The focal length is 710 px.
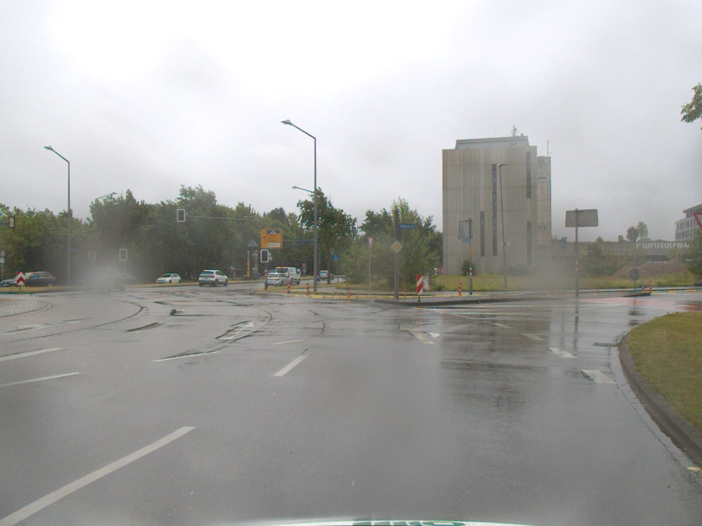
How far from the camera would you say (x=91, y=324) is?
1668 cm

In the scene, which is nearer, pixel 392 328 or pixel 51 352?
pixel 51 352

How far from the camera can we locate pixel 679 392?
7761 millimetres

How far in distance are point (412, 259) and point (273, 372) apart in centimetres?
4147

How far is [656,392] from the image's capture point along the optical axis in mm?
7831

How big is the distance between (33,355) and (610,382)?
8.31 meters

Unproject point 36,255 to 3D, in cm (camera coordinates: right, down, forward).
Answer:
(-3481, -77, 7943)

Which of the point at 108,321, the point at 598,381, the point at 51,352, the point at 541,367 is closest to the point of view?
the point at 598,381

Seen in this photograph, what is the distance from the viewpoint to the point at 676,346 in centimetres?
1222

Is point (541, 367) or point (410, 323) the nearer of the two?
point (541, 367)

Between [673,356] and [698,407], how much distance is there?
174 inches

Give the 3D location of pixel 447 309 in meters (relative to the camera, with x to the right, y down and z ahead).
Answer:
(3.43, 1.57, 25.12)

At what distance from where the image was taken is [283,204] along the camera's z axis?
55.6 meters

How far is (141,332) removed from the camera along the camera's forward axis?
48.0 ft

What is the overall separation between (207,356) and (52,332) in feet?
16.3

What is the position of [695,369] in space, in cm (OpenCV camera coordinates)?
(467, 138, 948)

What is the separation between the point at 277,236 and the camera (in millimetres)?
55633

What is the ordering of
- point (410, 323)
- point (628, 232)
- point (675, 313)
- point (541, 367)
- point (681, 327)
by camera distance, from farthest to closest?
point (628, 232) → point (410, 323) → point (675, 313) → point (681, 327) → point (541, 367)

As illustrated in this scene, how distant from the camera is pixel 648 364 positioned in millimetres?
9795

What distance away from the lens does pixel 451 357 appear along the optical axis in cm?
2784

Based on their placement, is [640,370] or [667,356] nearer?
[640,370]

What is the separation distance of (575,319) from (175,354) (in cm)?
2776

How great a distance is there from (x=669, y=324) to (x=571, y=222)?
19.4 metres
